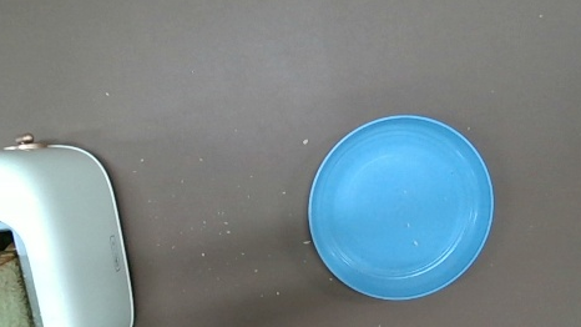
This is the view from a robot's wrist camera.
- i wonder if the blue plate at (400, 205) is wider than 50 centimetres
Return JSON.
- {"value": false}
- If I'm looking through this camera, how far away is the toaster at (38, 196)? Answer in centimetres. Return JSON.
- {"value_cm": 37.6}
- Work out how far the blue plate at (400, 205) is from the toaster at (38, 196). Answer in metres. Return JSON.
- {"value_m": 0.357}
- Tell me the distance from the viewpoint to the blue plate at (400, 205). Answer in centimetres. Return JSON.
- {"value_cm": 53.2}
